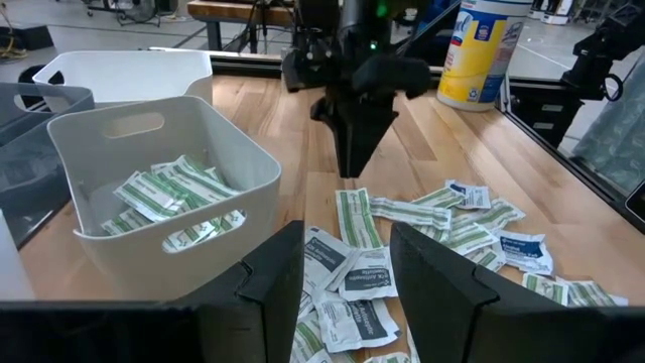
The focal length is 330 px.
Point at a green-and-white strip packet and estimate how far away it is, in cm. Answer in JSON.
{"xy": [359, 233], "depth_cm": 31.7}
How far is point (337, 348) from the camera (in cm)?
21.7
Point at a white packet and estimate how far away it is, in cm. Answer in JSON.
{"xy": [368, 283], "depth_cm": 26.3}
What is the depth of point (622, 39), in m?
0.611
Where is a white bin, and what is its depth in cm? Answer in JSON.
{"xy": [135, 76], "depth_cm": 46.6}
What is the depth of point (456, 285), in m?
0.067
